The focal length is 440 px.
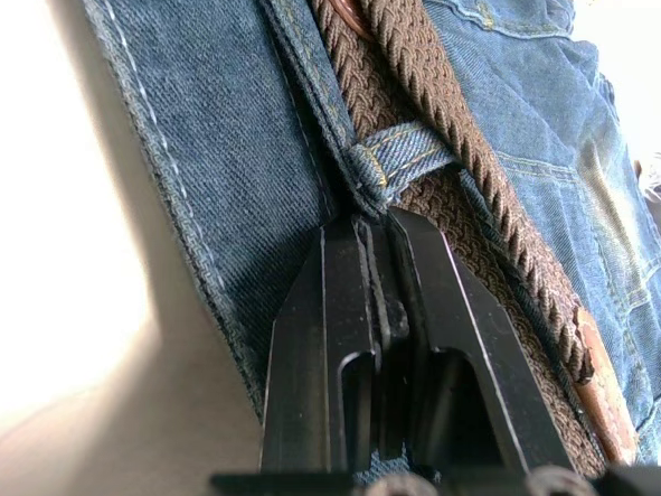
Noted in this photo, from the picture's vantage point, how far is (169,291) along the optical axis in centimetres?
8.3

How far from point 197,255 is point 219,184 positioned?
0.049 feet

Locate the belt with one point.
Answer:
(424, 73)

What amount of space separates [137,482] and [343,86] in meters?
0.09

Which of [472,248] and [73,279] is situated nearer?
[73,279]

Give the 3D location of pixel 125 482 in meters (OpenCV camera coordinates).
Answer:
(-0.034, 0.039, 0.074)

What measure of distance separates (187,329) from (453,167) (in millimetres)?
67

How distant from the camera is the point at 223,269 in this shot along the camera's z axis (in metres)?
0.09

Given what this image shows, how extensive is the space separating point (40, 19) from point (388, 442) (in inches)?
3.82

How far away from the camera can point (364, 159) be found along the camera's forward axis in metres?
0.09

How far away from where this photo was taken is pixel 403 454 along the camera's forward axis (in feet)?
0.23

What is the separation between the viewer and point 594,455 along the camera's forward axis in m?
0.10

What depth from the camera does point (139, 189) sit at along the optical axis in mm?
84

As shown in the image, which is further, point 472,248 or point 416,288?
point 472,248

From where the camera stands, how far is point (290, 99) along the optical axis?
3.94 inches

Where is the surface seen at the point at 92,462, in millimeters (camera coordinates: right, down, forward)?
(-38, 35, 72)

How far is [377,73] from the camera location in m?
0.10
